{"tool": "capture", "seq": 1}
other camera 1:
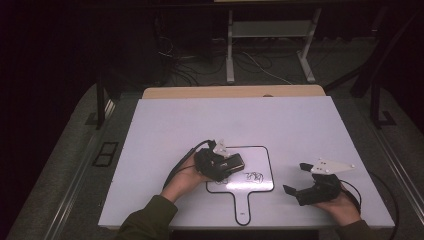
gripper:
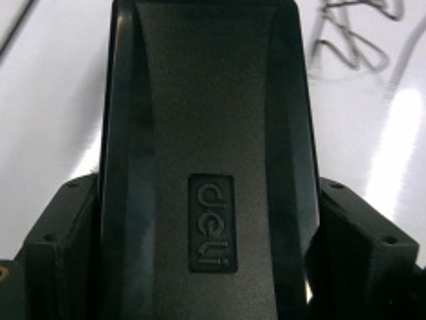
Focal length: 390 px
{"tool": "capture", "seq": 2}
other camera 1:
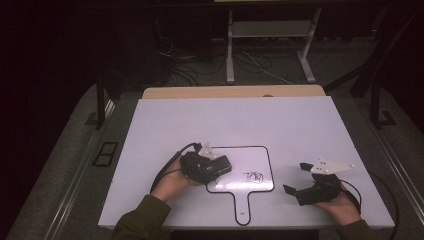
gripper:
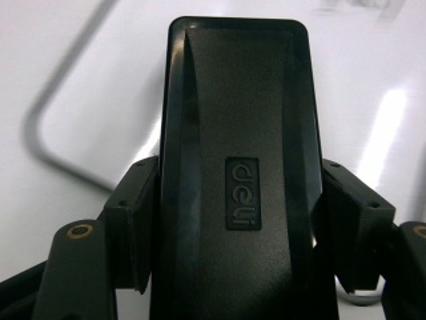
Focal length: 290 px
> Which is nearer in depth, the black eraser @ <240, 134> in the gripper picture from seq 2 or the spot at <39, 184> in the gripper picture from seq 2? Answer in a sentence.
Depth-wise, of the black eraser @ <240, 134> in the gripper picture from seq 2 and the spot at <39, 184> in the gripper picture from seq 2, the nearer is the black eraser @ <240, 134> in the gripper picture from seq 2.
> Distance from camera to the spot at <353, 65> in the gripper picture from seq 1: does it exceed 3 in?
Yes.
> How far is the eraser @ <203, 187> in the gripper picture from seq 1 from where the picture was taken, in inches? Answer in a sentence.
Measured from the camera, the eraser @ <203, 187> in the gripper picture from seq 1 is 3.2 in away.
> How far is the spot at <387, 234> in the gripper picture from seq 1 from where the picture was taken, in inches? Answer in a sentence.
Relative to the camera, the spot at <387, 234> in the gripper picture from seq 1 sits at a depth of 2.7 in.
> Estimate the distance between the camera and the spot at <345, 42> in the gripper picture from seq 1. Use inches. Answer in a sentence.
The scene depth at the spot at <345, 42> in the gripper picture from seq 1 is 5.5 in.
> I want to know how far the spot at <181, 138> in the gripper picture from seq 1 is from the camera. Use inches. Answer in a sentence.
The camera is separated from the spot at <181, 138> in the gripper picture from seq 1 by 3.3 in.
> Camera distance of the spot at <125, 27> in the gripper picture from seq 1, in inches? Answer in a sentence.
The camera is separated from the spot at <125, 27> in the gripper picture from seq 1 by 3.6 in.
